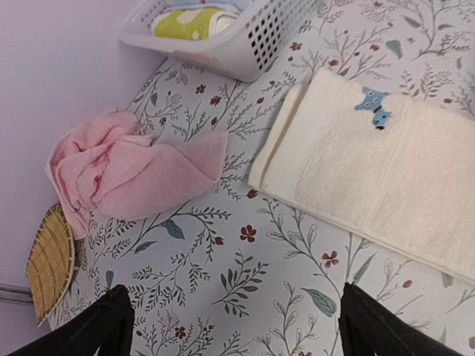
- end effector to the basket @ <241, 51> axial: 7.7 inches
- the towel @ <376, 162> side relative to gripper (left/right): Right
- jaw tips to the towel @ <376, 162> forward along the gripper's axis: 4.3 inches
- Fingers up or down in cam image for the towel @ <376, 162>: Up
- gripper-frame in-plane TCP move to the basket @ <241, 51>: Right 0.2 inches and up 3.8 inches
